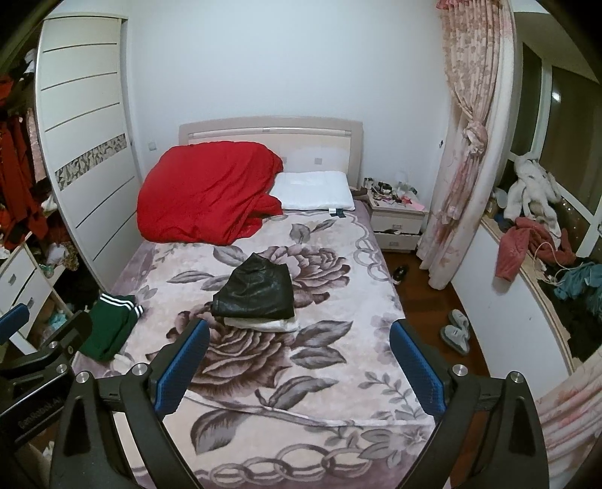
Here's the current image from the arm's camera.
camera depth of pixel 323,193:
135.4 cm
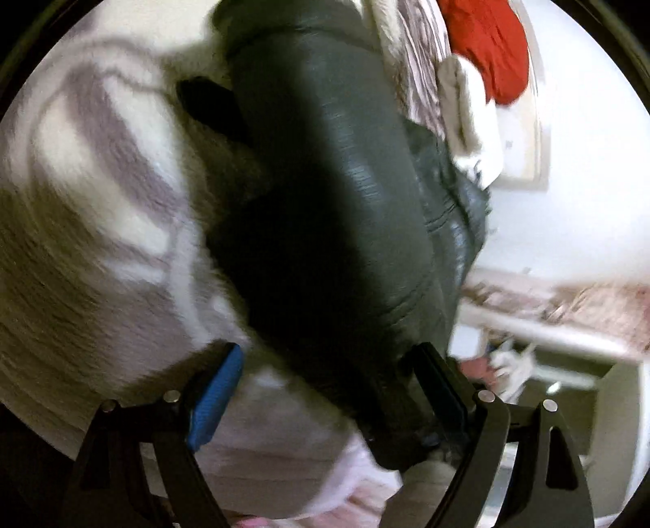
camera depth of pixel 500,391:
124.5 cm
